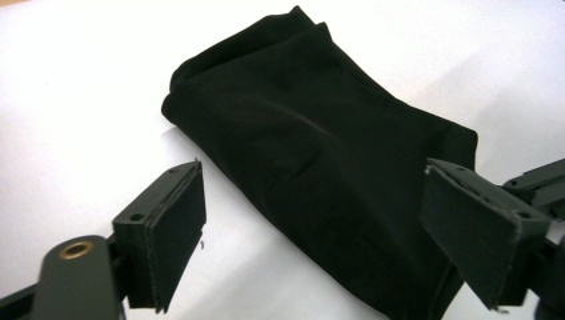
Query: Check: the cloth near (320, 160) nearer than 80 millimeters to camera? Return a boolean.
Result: false
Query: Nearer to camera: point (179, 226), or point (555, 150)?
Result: point (179, 226)
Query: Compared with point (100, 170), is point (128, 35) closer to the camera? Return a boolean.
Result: false
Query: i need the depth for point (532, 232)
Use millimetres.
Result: 61 millimeters
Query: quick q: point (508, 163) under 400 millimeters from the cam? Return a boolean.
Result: true
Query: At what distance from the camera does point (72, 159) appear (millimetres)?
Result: 179 millimeters
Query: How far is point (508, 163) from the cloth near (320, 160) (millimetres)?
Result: 139 millimeters
